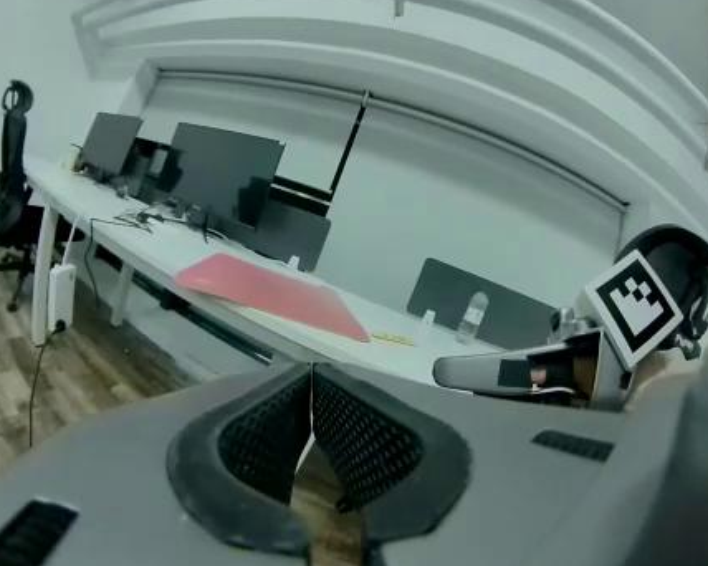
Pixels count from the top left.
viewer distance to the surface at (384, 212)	126 centimeters.
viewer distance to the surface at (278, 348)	49 centimeters.
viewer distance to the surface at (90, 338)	89 centimeters.
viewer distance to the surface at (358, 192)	125 centimeters.
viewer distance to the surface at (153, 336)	122 centimeters.
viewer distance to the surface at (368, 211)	126 centimeters.
